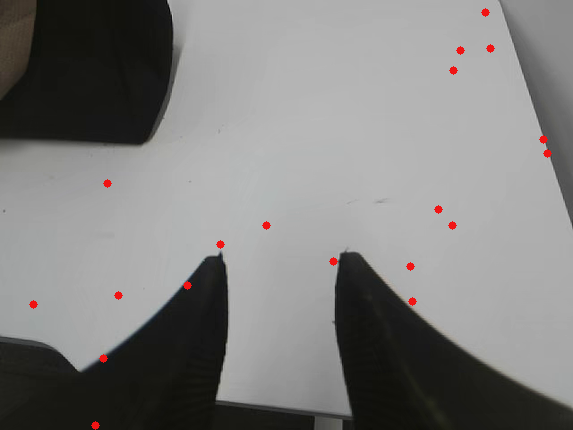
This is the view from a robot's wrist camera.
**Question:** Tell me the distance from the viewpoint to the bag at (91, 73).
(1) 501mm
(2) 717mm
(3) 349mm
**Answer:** (3)

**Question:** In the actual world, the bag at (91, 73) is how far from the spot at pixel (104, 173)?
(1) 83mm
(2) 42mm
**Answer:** (1)

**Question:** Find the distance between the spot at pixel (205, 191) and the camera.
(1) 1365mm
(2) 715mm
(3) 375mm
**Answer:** (3)

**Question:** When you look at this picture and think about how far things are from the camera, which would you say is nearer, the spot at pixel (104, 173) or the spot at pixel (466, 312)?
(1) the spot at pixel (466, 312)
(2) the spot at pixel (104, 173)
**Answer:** (1)

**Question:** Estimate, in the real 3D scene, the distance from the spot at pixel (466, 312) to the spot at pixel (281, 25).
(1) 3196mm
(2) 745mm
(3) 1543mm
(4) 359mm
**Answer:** (4)

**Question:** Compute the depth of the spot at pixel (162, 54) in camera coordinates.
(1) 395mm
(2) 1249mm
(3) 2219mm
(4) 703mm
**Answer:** (1)

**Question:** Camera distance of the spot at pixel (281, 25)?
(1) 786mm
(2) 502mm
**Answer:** (2)

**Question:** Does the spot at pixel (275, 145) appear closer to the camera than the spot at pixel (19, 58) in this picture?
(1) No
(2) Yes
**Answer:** (1)

